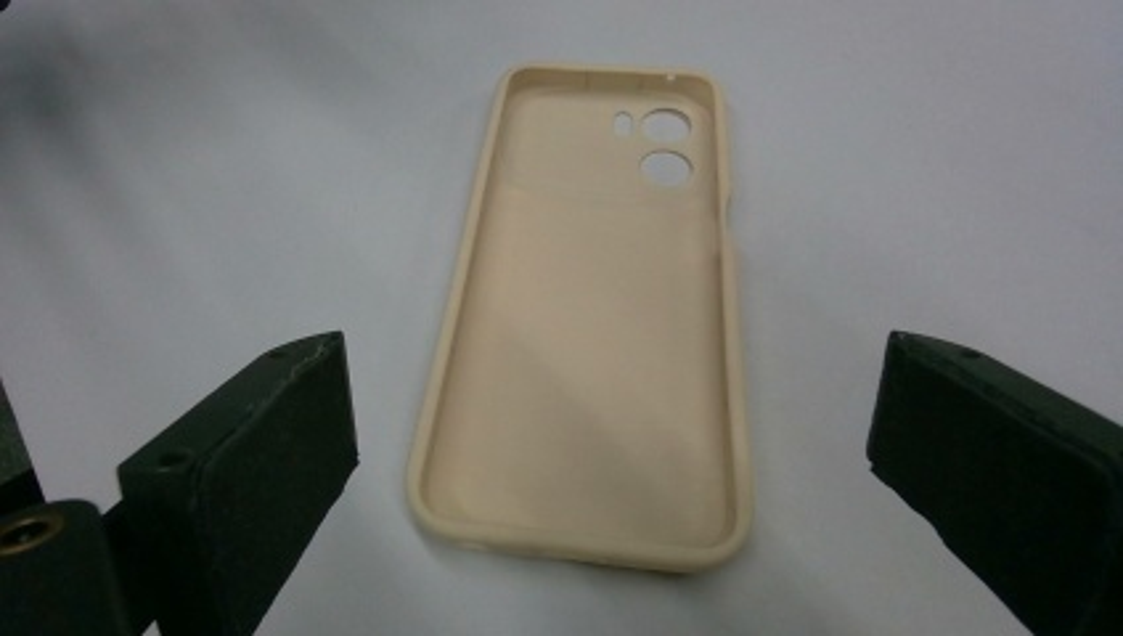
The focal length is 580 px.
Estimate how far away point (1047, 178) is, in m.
0.197
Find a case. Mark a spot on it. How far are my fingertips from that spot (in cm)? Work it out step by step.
Where the fingertips would meet: pixel (605, 350), depth ≈ 11.2 cm
Case: pixel (597, 306), depth ≈ 16.9 cm
Forward = object depth − fingertip depth = 16.9 − 11.2 = 5.7 cm
Right of the fingertips ≈ 0.2 cm
Down from the fingertips ≈ -1.0 cm
Straight-line distance = √(forward² + right² + down²) = √(5.7² + 0.2² + (-1.0)²) = 5.8 cm
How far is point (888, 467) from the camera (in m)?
0.084
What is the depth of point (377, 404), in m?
0.154
